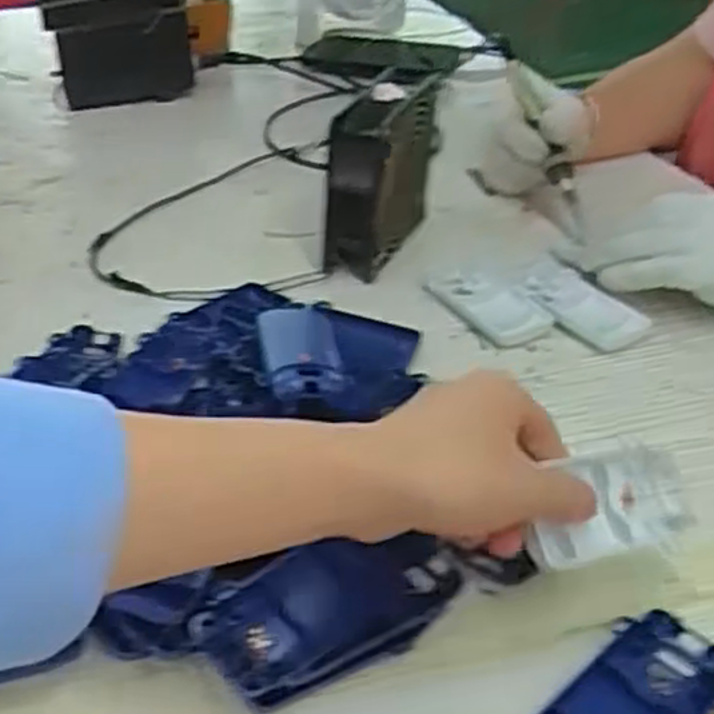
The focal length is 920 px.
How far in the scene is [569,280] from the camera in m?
0.690

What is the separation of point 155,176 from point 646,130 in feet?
1.447

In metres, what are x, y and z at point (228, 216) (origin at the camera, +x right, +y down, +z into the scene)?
(-0.112, -0.119, 0.782)

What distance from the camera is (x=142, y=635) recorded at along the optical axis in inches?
15.19

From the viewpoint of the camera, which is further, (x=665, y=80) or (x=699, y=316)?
(x=665, y=80)

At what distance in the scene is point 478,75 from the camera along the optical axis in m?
1.056

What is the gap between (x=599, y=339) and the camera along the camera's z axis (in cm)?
64.3

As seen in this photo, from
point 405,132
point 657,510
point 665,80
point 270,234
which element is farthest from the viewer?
point 665,80

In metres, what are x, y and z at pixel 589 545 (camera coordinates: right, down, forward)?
(0.098, 0.083, 0.427)

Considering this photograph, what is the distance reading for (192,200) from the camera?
0.804 metres

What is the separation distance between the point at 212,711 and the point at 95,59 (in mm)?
766

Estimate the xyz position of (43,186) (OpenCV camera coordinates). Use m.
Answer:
(-0.293, -0.160, 0.827)

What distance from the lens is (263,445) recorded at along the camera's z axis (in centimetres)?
32.5

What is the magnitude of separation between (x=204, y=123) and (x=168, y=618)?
676 mm

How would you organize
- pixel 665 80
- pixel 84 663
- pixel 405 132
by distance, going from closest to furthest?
pixel 84 663
pixel 405 132
pixel 665 80

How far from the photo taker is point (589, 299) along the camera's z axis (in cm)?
67.0

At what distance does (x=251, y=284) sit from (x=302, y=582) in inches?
12.00

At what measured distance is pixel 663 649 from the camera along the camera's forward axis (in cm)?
43.6

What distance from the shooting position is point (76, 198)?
2.626 ft

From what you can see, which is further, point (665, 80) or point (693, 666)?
point (665, 80)

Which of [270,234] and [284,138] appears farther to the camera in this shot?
[284,138]

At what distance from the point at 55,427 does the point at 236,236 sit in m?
0.484

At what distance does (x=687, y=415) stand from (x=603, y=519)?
0.572 feet
